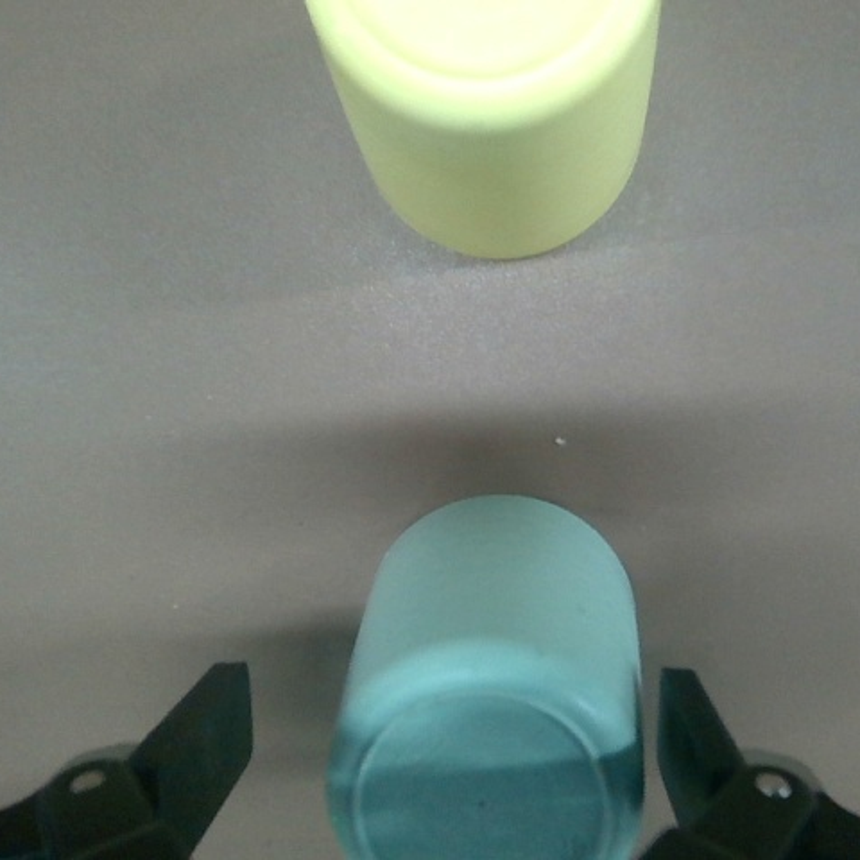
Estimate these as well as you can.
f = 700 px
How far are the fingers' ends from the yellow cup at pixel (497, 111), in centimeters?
About 12.4 cm straight-line.
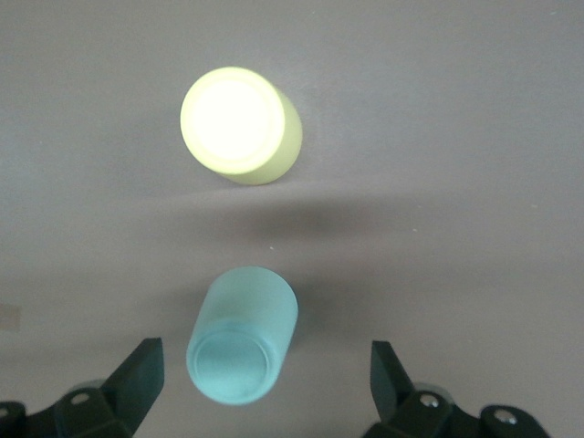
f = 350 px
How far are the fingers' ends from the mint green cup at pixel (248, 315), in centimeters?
About 5.3 cm straight-line.
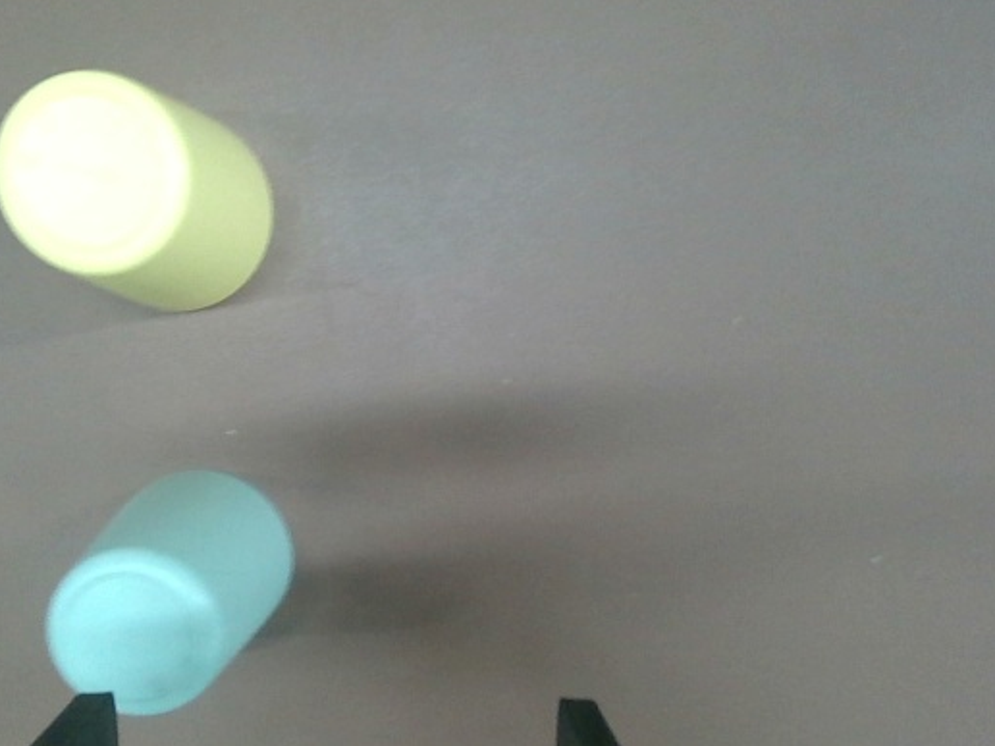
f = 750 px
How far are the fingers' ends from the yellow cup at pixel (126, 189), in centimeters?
About 15.4 cm straight-line.
